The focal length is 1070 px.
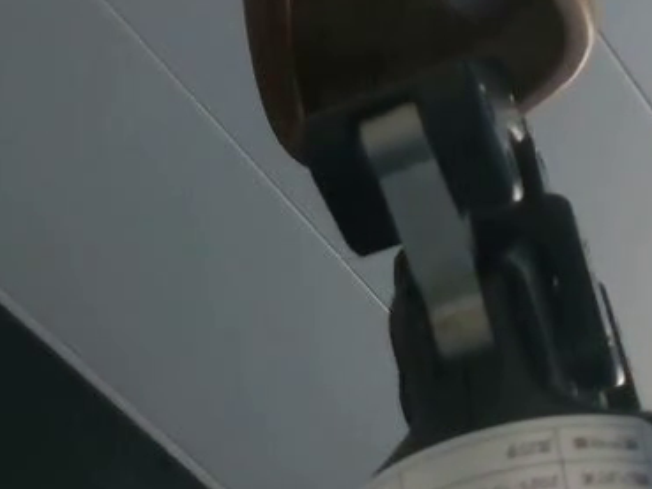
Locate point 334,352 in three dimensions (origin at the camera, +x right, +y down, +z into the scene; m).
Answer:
(0.009, 0.113, 1.121)

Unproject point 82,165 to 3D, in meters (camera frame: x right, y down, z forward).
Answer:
(-0.232, -0.076, 1.029)

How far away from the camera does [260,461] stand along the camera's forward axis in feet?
4.11

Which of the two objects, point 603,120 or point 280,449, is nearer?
point 603,120

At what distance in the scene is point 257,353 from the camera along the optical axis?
3.747 ft

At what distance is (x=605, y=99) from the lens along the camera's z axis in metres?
0.90

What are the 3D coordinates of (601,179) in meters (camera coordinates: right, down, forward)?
(0.244, -0.058, 0.952)

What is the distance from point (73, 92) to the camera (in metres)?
0.98

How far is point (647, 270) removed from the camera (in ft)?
3.31

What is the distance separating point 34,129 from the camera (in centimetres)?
101.3

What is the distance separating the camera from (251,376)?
1165 millimetres

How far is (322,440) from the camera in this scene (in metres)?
1.21

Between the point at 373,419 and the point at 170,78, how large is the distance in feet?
1.46

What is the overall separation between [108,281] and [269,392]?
0.699ft

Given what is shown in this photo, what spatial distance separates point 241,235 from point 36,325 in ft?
0.91

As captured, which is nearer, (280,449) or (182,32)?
(182,32)

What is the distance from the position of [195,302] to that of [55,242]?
0.15 m

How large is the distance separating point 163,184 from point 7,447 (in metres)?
0.34

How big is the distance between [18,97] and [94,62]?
90 mm

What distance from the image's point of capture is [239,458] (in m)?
1.26
